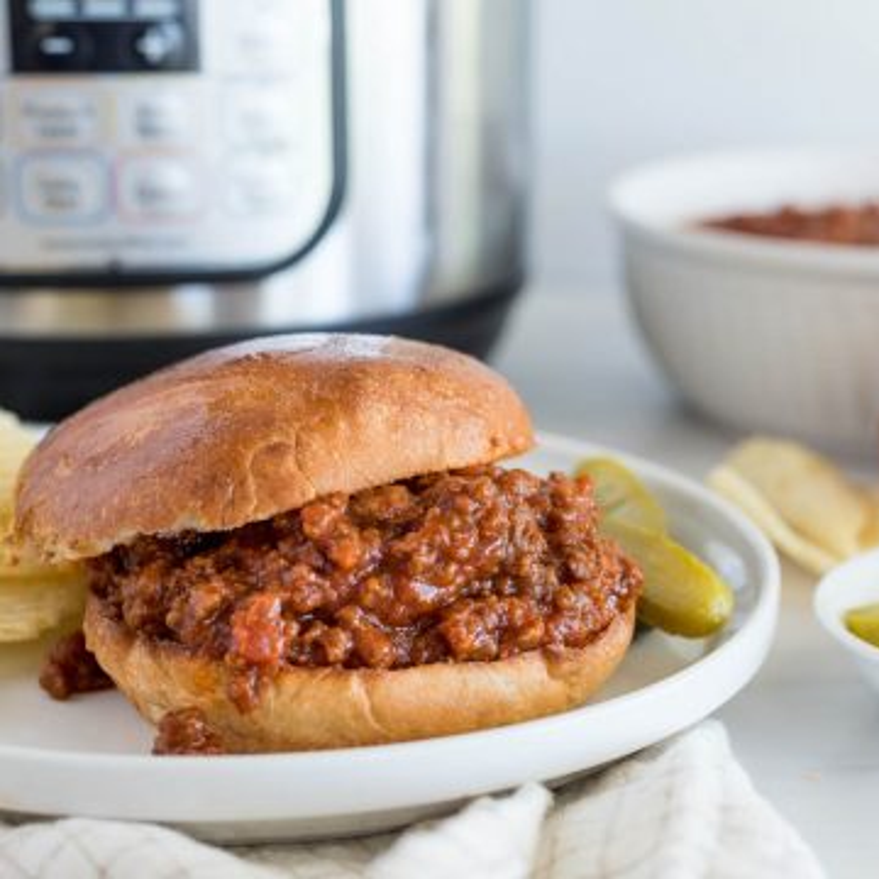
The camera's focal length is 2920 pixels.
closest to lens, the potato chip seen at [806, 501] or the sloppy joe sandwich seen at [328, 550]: sloppy joe sandwich
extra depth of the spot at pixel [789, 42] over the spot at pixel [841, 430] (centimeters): 17.8
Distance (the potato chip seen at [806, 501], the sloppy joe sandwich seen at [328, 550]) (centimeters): 18.7
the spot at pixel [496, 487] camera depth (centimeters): 58.2
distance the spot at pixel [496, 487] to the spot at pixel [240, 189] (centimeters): 16.7
